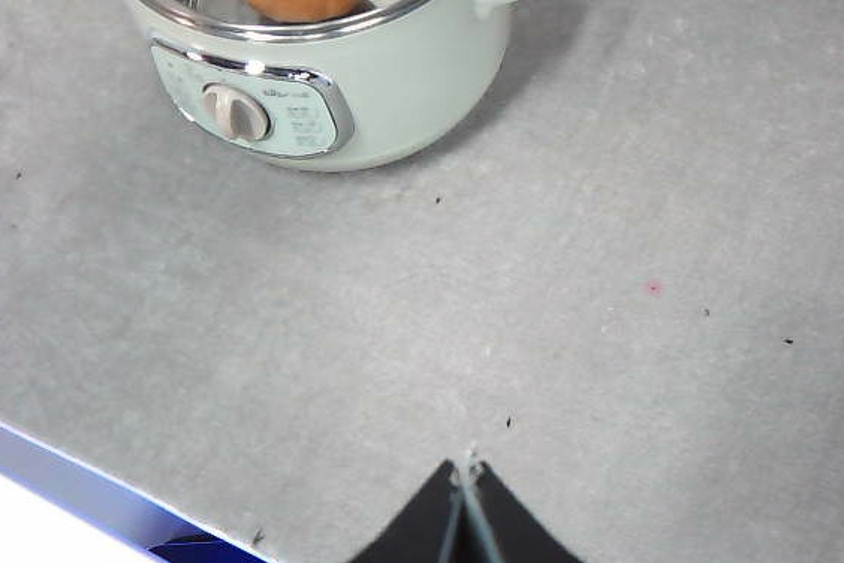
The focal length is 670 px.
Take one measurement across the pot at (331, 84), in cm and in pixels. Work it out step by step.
Physical size: about 20.8 cm
Edge pixels: (160, 80), (493, 80)
Size in the image = 493 - 160 = 333 px
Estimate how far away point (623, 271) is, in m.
0.449
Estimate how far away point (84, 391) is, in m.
0.430
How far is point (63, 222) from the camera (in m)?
0.471
